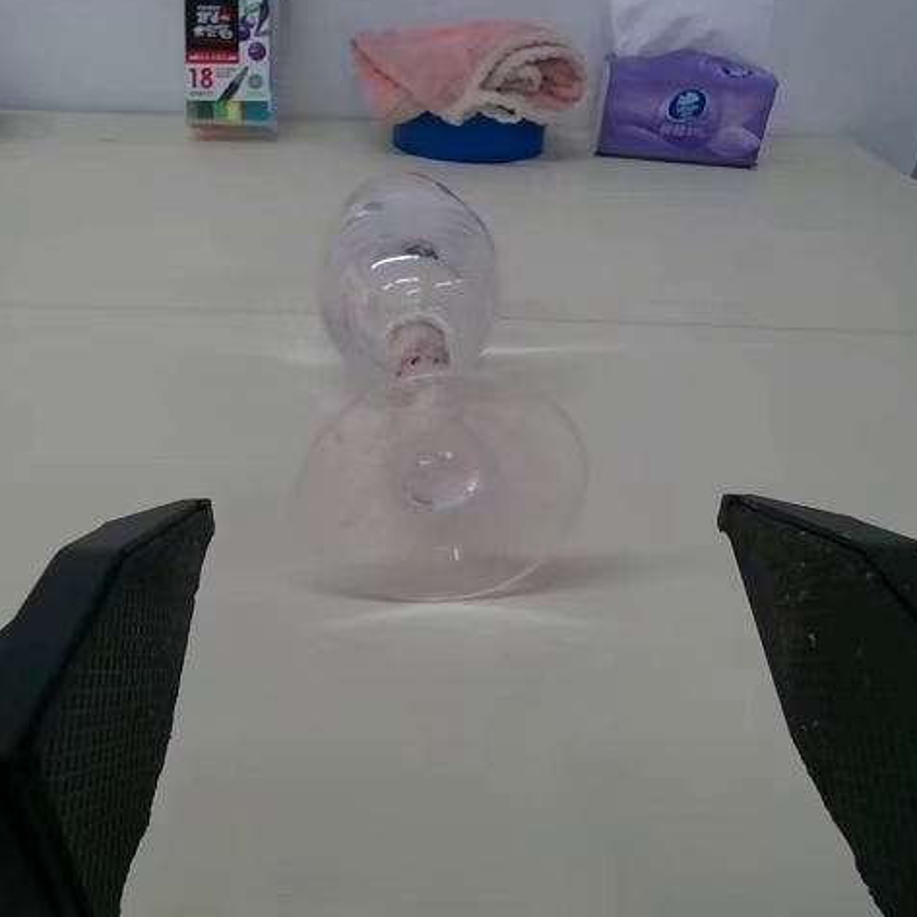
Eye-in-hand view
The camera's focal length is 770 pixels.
(1) Whats the length of the purple pack at [696, 107]
Solution: about 4.7 inches
(2) From this photo, how wide is the purple pack at [696, 107]?
Solution: about 3.0 inches
(3) how far away is the purple pack at [696, 107] from the camera in this shot
Solution: about 22.1 inches
